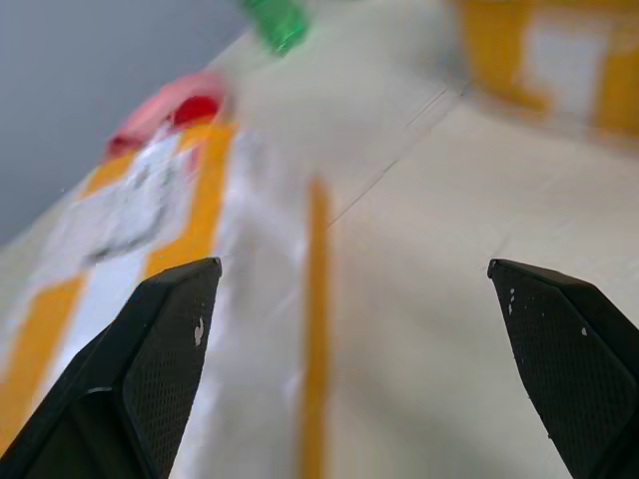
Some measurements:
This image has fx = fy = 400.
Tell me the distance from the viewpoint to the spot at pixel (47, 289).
24.5cm
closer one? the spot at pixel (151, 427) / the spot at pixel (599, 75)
the spot at pixel (151, 427)
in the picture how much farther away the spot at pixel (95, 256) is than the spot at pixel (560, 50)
3.2cm
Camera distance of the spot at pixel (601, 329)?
6.4cm
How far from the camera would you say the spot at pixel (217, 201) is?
21.4cm
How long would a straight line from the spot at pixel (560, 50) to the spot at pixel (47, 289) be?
32.6cm
